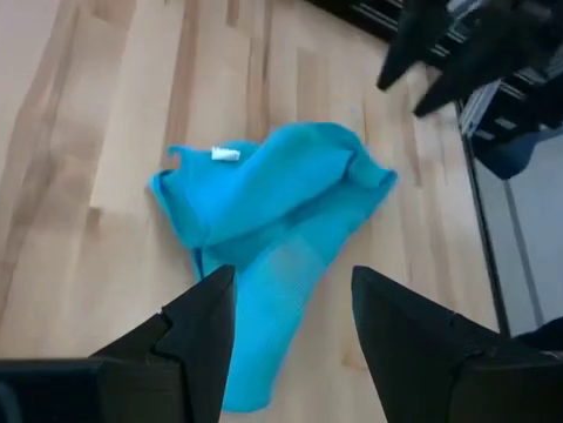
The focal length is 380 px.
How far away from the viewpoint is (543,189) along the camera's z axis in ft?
8.237

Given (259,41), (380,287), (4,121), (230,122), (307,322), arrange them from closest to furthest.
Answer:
1. (380,287)
2. (4,121)
3. (307,322)
4. (230,122)
5. (259,41)

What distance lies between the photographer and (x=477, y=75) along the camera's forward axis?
24.8cm

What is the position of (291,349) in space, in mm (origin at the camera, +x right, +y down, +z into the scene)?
(8, 111, 306)

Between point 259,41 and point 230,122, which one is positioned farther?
point 259,41

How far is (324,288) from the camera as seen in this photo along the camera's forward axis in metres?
0.343

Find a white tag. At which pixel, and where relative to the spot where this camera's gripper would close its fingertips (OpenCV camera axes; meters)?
(225,153), offset (-0.050, -0.068, 0.200)

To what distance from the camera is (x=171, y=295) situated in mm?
272

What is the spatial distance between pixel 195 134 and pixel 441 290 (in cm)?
30.6

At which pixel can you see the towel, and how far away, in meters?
(286, 282), 0.270 meters

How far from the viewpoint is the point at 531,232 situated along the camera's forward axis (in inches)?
88.90

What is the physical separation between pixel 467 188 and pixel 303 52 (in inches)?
10.95

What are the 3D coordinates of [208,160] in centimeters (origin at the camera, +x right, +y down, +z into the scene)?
(-5.9, -4.1, 30.3)

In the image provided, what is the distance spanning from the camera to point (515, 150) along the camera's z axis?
1335 millimetres

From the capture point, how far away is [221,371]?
3.32 inches

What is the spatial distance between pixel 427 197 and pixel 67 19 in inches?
16.22

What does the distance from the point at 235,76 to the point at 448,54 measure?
37.3 centimetres

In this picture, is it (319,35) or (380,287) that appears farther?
(319,35)

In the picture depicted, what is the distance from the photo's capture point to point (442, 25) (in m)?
0.281
